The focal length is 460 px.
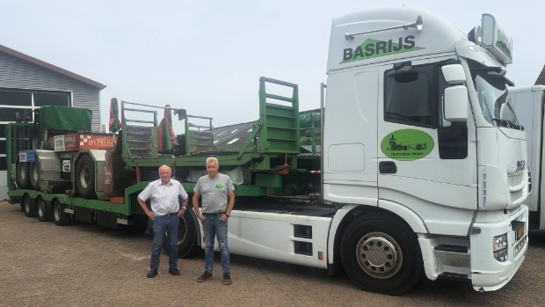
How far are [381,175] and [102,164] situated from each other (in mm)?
6318

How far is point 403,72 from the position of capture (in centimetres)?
486

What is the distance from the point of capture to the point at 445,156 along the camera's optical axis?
4676mm

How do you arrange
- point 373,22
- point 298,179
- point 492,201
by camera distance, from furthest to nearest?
1. point 298,179
2. point 373,22
3. point 492,201

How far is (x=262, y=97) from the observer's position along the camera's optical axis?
21.3ft

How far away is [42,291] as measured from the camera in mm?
5617

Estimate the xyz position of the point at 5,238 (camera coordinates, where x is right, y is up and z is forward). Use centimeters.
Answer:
(-561, -179, 964)

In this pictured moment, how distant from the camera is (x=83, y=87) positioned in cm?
2097

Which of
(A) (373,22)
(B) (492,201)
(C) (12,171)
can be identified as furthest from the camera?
(C) (12,171)

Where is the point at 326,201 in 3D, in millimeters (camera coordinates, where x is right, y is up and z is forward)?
(664, -583, 5637)

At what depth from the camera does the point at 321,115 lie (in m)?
5.62

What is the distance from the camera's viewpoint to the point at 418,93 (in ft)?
15.9

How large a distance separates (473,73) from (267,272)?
369 cm

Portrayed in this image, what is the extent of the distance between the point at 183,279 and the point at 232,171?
179cm

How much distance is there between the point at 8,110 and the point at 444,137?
762 inches

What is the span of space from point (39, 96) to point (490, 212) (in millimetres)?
19771

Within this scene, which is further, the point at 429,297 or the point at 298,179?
the point at 298,179

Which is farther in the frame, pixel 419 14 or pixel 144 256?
pixel 144 256

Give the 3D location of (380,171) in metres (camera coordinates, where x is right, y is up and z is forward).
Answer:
(1.19, -0.20, 5.07)

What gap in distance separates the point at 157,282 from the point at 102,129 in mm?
15667

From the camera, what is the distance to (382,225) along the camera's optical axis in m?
5.07

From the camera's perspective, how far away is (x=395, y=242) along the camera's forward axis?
500 centimetres
